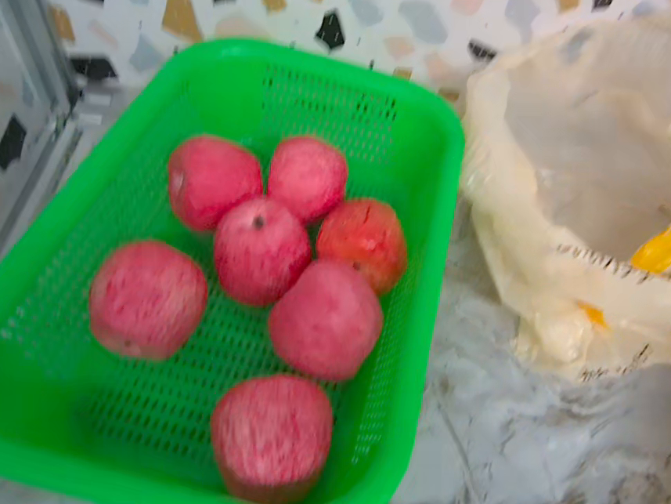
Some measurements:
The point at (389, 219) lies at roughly 0.408 m from the camera.
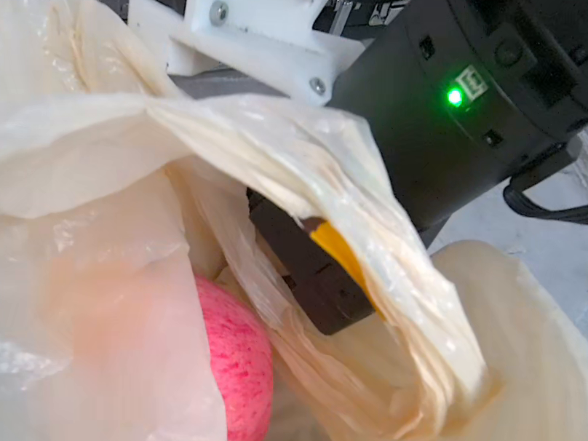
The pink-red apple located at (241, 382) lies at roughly 0.140 m from the camera.
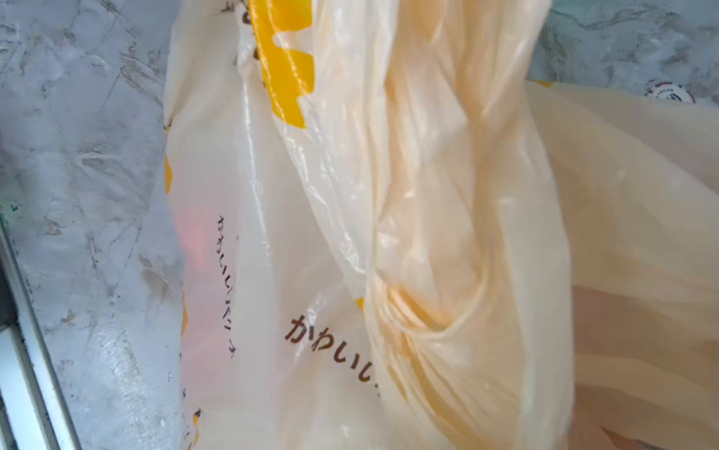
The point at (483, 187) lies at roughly 0.106 m from the camera.
